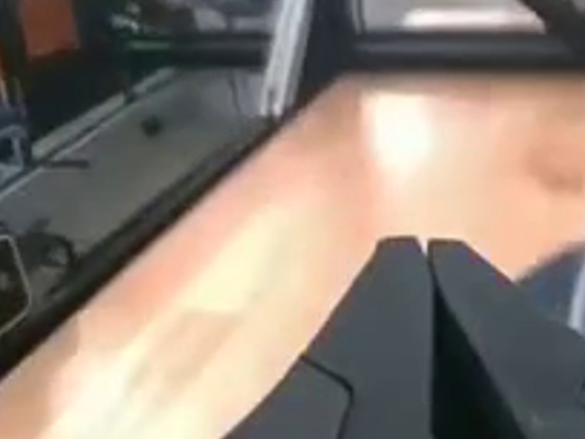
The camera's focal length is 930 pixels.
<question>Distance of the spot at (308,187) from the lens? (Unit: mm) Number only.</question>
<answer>588</answer>
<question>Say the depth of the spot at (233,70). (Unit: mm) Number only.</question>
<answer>826</answer>
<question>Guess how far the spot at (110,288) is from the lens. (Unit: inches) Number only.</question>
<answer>19.9</answer>
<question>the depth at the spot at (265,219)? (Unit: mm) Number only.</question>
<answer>557</answer>
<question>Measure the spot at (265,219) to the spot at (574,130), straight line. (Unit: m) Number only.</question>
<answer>0.226</answer>
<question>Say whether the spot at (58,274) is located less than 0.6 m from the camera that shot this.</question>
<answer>Yes</answer>
